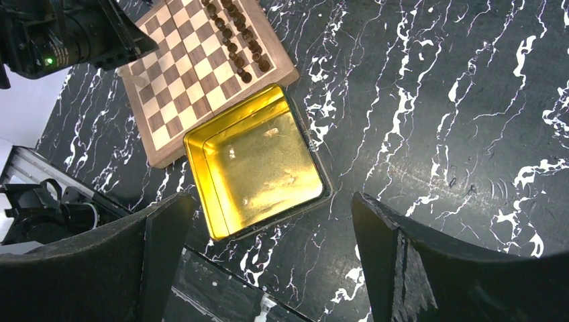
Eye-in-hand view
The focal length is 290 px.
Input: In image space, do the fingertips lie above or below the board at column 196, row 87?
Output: below
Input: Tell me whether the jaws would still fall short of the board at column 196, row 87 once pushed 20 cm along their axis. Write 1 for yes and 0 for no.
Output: 1
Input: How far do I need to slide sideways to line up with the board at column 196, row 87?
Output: left by 13.4 cm
